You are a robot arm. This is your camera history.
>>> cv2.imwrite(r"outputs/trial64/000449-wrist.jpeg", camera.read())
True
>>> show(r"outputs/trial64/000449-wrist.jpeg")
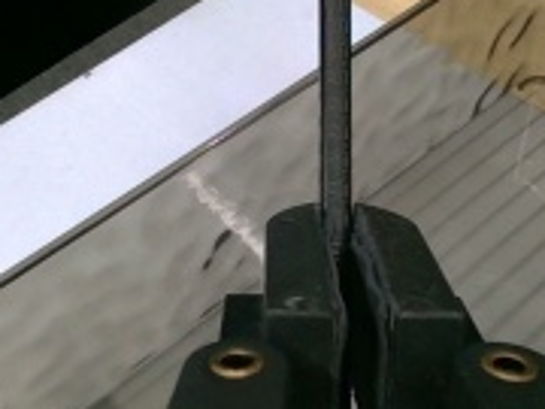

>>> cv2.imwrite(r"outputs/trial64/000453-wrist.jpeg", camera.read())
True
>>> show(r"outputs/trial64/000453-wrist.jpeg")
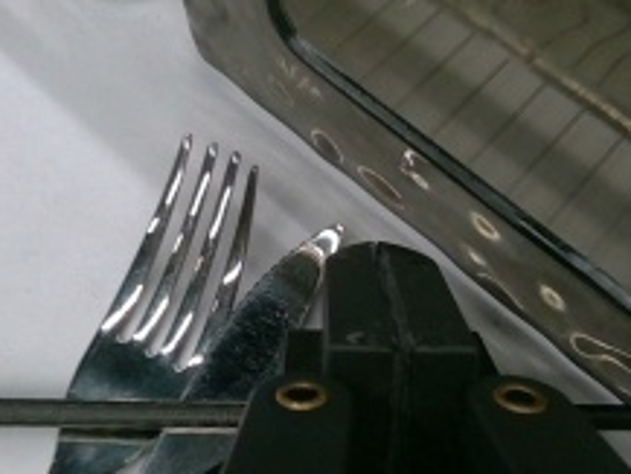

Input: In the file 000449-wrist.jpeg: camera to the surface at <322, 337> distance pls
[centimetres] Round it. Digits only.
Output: 7
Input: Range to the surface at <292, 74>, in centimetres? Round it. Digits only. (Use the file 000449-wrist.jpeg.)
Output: 31
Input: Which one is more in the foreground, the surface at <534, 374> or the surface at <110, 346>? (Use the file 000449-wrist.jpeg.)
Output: surface at <534, 374>
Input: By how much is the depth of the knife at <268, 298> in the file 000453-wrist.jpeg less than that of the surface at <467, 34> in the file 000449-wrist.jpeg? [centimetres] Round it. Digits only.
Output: 12
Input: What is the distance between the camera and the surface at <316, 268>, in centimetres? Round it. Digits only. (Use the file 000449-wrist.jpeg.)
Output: 8
